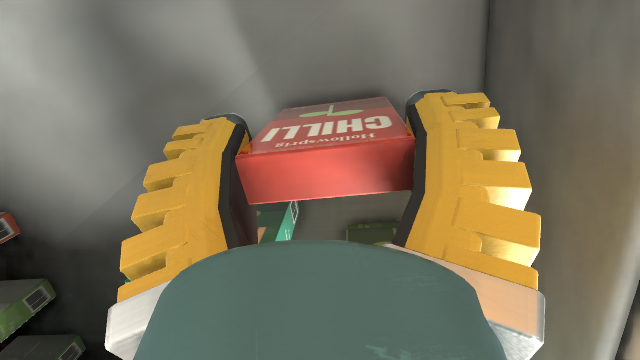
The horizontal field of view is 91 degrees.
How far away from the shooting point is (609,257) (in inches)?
3.64

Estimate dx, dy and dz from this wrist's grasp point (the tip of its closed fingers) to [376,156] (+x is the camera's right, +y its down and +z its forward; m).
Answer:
(0.015, 0.003, -0.019)

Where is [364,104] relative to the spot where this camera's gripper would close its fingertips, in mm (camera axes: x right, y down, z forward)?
(20, -27, 40)

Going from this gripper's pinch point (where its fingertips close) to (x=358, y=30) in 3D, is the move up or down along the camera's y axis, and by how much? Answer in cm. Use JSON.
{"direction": "up", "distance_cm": 6.7}

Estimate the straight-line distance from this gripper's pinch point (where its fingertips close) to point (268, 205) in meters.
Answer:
0.075

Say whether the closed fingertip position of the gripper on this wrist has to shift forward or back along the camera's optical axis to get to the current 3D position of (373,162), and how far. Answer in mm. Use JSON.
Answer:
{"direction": "back", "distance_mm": 19}

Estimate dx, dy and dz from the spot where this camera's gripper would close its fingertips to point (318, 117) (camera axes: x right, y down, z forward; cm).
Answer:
(-0.3, -1.8, 2.6)

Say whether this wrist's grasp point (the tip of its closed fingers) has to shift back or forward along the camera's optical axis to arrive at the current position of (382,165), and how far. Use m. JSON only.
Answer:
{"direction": "back", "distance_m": 0.018}

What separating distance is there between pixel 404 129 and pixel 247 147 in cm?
5.5

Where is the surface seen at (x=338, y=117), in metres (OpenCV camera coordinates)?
(0.008, -0.027, 0.137)

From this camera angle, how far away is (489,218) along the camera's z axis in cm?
6.5

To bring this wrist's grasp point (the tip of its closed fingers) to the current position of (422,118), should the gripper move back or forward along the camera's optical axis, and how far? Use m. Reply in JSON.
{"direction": "back", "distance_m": 0.019}

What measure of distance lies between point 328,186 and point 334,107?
70 millimetres

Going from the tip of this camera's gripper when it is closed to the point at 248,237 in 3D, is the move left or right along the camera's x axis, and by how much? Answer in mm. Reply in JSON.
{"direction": "left", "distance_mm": 25}

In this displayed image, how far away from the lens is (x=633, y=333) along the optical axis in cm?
9.6

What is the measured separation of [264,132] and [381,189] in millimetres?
56

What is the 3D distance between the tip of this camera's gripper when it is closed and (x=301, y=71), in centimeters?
7.6

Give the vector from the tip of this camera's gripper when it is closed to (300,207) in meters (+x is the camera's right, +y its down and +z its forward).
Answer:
(-0.016, 0.029, 0.089)

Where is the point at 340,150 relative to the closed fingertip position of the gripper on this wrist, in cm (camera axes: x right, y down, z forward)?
(0.4, 0.1, -1.9)

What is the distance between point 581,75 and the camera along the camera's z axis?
0.097m
